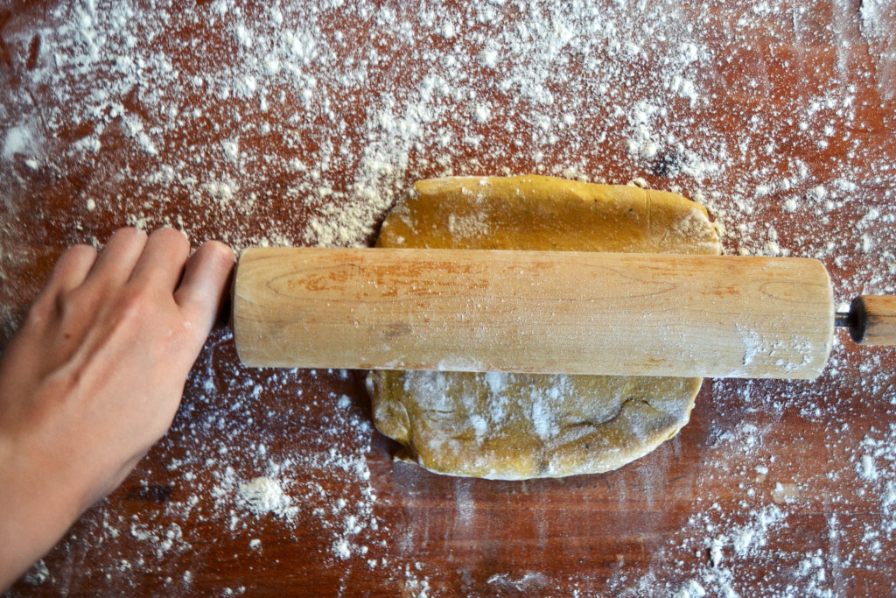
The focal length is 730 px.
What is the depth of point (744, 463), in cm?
33.4
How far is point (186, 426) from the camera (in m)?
0.335
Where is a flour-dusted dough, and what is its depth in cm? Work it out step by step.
Position in the image: (534, 402)
Edge pixels: (496, 477), (574, 184)
Size in the image = √((574 − 496)² + (477 − 184)²) = 303 px
Actual size ≈ 13.2 cm
Distance from the camera = focal length × actual size ÷ size in the image = 730 × 13.2 ÷ 303 = 31.8 cm
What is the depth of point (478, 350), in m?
0.271
